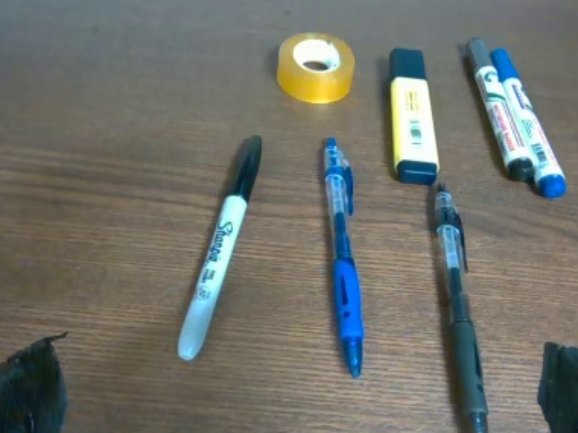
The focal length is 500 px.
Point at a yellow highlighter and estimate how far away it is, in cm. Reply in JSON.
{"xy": [414, 140], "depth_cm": 29.9}
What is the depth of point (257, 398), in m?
0.21
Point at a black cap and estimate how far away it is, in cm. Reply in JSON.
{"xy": [248, 158], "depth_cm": 28.3}
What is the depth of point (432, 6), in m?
0.44
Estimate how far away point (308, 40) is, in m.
0.35
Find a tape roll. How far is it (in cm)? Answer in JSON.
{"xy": [317, 61], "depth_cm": 35.3}
